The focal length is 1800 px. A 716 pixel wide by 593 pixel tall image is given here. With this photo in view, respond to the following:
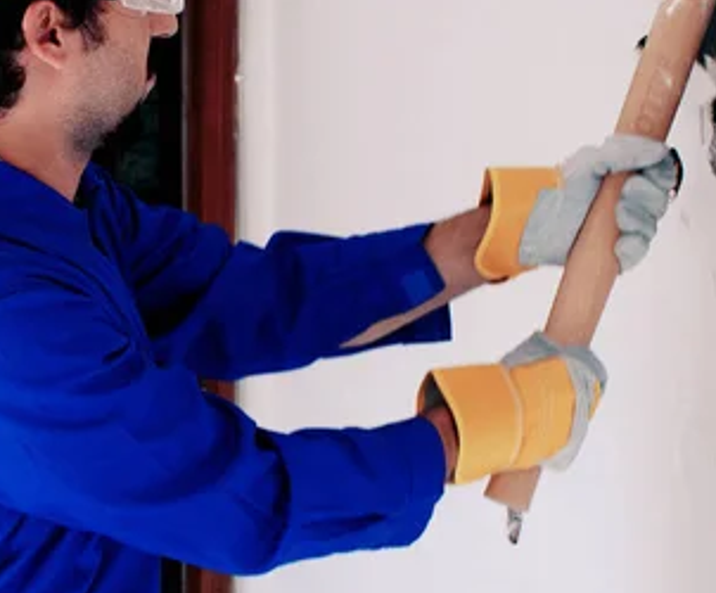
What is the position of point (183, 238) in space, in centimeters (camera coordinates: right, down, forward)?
(-20, -7, 211)

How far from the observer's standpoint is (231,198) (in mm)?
3345

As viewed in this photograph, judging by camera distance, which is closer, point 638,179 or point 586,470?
point 638,179

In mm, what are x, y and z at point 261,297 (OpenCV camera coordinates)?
(-110, 1, 2056)

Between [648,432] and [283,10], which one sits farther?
[283,10]

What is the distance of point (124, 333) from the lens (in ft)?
5.31

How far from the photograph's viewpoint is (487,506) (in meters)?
2.35

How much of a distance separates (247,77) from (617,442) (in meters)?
1.52

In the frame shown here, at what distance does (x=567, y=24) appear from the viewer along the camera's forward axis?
2.09 m

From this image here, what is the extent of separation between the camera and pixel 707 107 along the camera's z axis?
1754 mm

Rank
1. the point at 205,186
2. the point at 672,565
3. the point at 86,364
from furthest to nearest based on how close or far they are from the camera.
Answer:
1. the point at 205,186
2. the point at 672,565
3. the point at 86,364

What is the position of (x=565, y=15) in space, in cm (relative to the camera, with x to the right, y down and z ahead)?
(24, -32, 209)

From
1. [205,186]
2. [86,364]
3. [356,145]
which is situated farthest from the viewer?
[205,186]

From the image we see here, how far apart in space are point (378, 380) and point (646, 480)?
0.86 m

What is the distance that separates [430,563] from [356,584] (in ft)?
1.07

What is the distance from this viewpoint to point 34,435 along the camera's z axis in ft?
4.99

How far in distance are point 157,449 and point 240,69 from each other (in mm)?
1908

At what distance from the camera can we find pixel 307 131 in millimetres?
3090

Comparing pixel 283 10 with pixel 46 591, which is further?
pixel 283 10

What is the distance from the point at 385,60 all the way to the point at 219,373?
2.41ft

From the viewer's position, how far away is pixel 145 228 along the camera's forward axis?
6.91ft

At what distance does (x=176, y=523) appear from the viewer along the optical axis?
1.53 m

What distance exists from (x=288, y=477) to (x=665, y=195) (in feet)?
1.45
